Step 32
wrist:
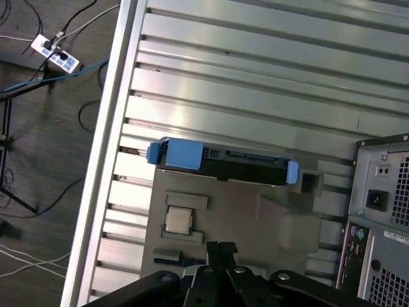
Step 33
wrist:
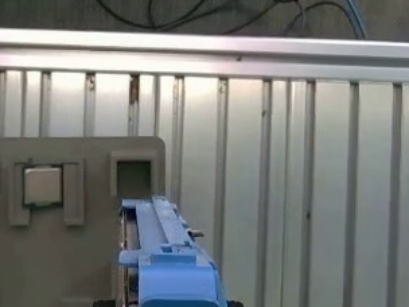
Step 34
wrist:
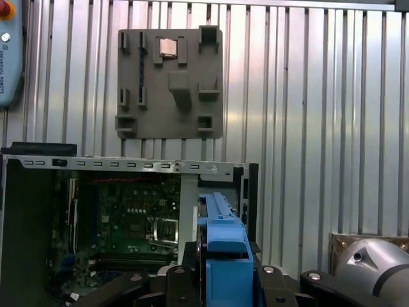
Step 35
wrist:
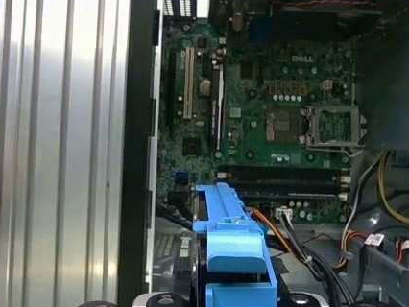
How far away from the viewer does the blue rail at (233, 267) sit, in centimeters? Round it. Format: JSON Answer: {"value_cm": 12}
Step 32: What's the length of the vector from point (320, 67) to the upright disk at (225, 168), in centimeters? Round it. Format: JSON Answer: {"value_cm": 26}
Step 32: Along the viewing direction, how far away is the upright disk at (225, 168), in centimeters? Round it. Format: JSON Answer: {"value_cm": 19}
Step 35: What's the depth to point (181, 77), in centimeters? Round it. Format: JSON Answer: {"value_cm": 46}
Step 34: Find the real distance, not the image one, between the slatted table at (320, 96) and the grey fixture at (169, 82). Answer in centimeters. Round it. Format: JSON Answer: {"value_cm": 32}
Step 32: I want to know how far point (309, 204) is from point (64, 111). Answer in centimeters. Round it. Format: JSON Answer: {"value_cm": 120}
